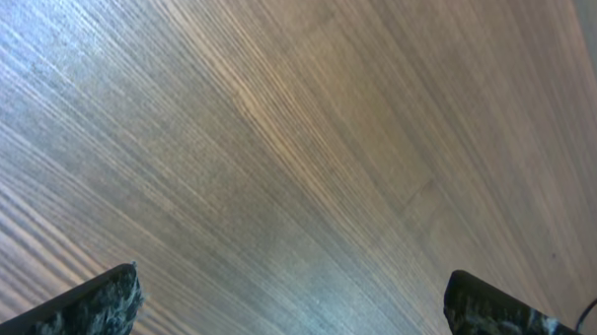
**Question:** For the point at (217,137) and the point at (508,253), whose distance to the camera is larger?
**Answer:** the point at (508,253)

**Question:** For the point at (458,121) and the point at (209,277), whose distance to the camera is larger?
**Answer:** the point at (458,121)

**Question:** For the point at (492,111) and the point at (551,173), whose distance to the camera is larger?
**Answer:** the point at (551,173)

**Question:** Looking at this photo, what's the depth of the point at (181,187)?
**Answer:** 197 millimetres

